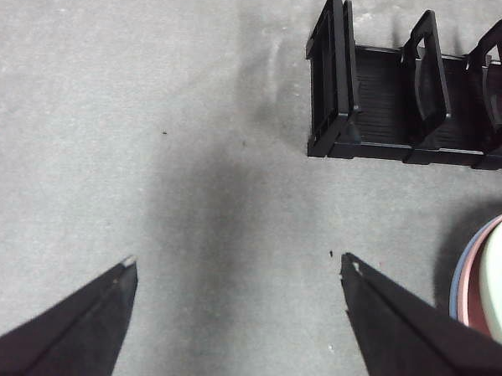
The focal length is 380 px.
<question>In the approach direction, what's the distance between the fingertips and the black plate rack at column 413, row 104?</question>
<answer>Approx. 25.6cm.</answer>
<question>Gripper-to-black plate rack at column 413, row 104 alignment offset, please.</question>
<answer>16.3cm to the right, 0.8cm up.</answer>
